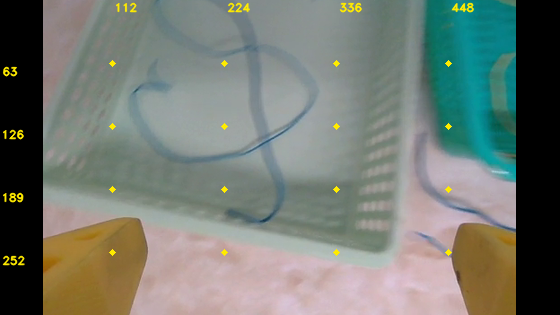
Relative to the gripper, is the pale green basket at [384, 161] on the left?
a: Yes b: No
b
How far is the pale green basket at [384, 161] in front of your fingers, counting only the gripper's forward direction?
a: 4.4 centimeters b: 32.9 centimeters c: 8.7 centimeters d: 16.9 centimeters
d
